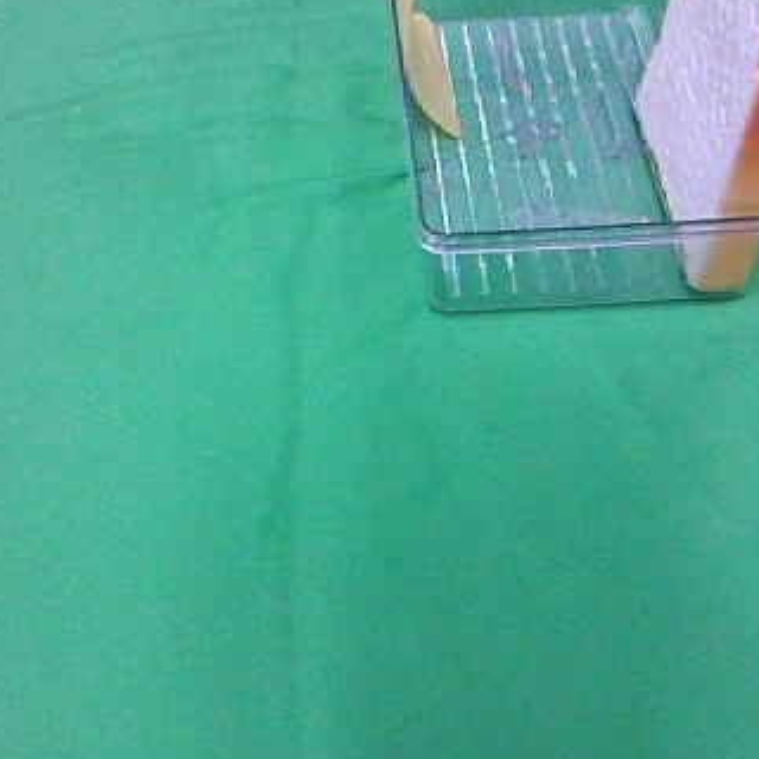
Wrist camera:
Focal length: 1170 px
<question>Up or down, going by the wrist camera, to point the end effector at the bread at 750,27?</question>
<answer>up</answer>
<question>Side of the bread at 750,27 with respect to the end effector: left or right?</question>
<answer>right</answer>
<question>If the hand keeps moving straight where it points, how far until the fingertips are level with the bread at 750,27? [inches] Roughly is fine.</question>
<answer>11</answer>
